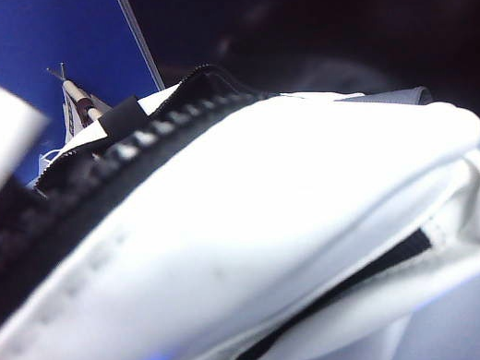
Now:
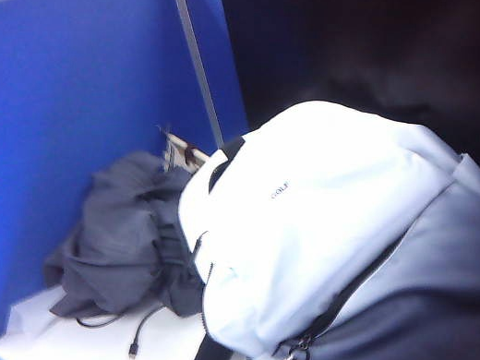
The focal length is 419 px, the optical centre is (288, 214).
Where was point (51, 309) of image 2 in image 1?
out of view
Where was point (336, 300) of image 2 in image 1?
out of view
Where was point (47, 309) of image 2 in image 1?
out of view
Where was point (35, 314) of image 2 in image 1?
out of view
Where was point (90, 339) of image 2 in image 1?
out of view
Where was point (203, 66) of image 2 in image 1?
out of view
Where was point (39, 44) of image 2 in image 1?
out of view
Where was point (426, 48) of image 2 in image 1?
out of view
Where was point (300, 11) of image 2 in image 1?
out of view
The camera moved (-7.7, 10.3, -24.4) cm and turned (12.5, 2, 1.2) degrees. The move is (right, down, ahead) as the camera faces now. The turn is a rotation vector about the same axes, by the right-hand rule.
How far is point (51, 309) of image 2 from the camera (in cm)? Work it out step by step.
Match in image 1: out of view, so can't triangulate
Depth by eye ≈ 68.9 cm
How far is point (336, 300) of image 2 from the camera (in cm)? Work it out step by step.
Match in image 1: out of view, so can't triangulate
Depth by eye ≈ 43.9 cm
